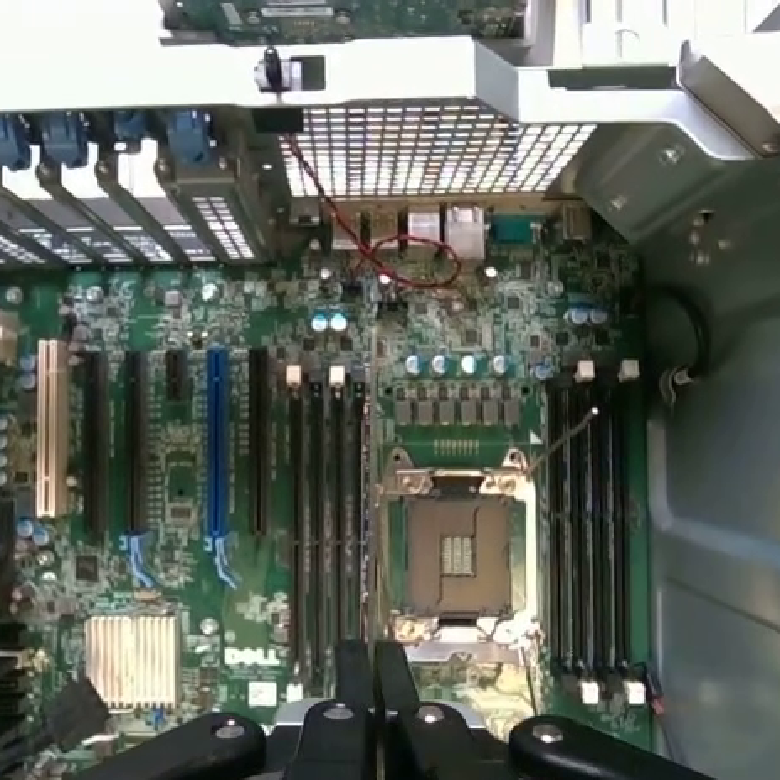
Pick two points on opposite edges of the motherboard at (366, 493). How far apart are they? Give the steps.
Physical size ≈ 30.8 cm
Edge pixels: (19, 519), (644, 474)
Apparent size = √((644 - 19)² + (519 - 474)²) = 627 px
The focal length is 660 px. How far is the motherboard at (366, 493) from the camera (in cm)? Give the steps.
Distance = focal length · physical size / apparent size = 660 · 30.8 / 627 = 32.4 cm
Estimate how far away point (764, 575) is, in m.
0.23
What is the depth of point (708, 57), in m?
0.18
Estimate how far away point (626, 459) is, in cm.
31.9
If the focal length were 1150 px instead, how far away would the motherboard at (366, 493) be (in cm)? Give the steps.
Distance = focal length · physical size / apparent size = 1150 · 30.8 / 627 = 56.5 cm
